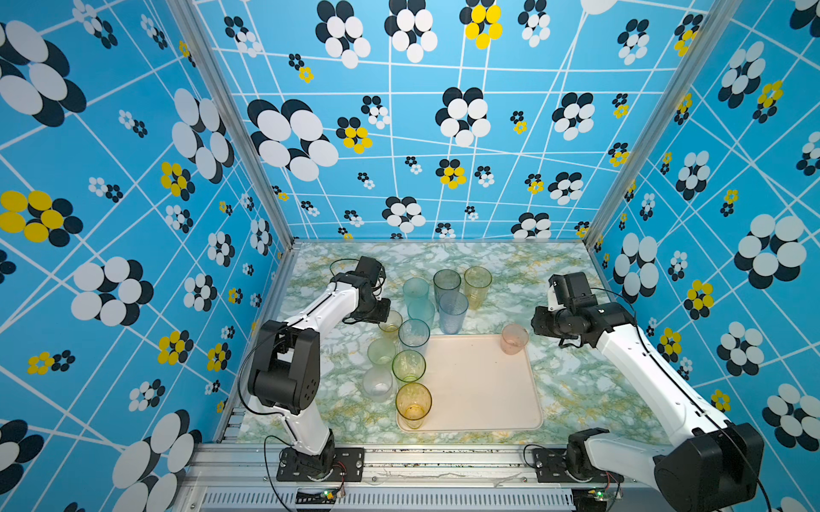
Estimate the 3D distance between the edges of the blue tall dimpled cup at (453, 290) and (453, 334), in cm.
14.0
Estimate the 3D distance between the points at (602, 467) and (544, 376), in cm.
29.5
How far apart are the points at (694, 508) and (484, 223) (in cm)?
95.2
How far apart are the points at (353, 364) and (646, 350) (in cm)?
71.1
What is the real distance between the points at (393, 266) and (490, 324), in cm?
40.3
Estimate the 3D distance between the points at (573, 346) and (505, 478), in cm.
36.9
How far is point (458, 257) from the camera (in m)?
1.179
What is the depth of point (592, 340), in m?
0.561
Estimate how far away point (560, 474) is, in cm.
73.4
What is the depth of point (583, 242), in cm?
124.0
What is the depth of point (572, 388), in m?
0.873
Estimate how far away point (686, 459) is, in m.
0.398
